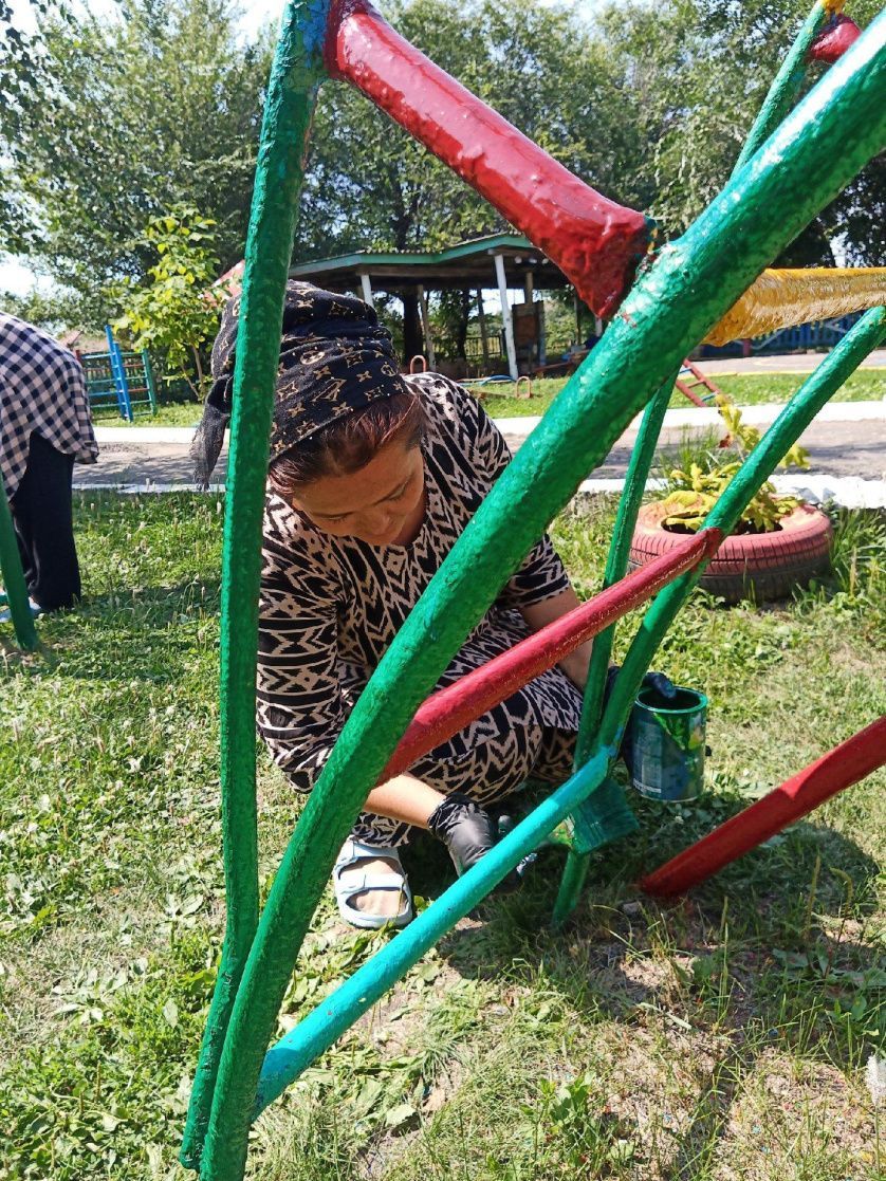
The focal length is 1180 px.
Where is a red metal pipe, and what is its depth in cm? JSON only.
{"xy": [541, 652], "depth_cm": 121.5}
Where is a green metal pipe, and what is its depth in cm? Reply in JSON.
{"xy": [608, 634], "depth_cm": 161.6}
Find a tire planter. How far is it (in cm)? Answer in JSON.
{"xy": [746, 555], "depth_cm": 302.7}
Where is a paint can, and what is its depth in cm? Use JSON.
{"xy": [667, 744], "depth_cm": 174.5}
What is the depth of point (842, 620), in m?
2.90
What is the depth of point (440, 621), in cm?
93.3
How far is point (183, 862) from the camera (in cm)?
221.3
